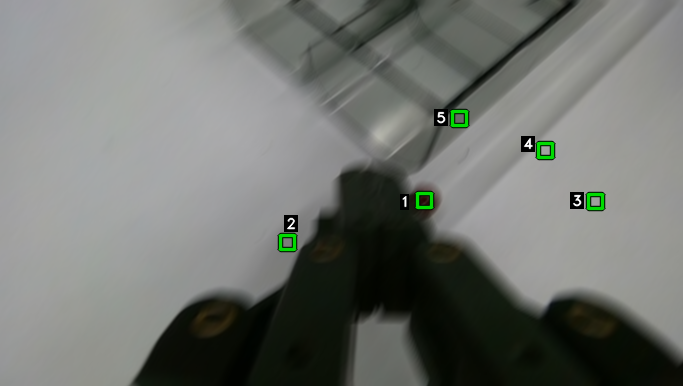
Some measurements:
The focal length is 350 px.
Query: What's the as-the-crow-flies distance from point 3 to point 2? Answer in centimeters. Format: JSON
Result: {"result_cm": 11.8}
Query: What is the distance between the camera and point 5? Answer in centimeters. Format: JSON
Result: {"result_cm": 11.1}
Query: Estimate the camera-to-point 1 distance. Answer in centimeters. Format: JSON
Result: {"result_cm": 12.4}
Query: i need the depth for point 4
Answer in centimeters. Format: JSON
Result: {"result_cm": 14.2}
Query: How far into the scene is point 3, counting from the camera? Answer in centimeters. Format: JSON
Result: {"result_cm": 13.2}
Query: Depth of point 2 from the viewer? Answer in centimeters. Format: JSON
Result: {"result_cm": 12.9}
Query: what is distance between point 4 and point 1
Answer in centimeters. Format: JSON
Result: {"result_cm": 6.0}
